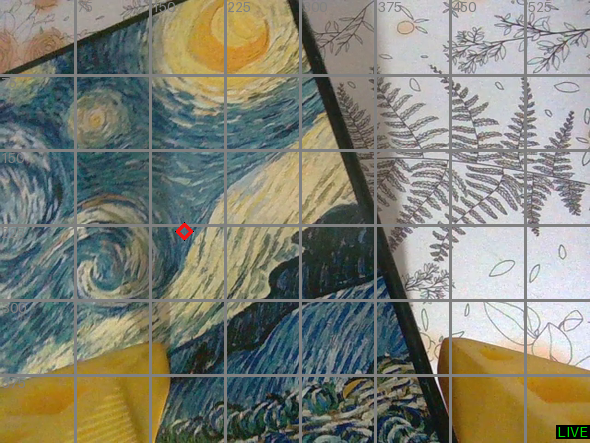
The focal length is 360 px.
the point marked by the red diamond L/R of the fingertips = left
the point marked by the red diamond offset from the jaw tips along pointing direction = 1.8 cm
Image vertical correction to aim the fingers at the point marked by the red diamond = up
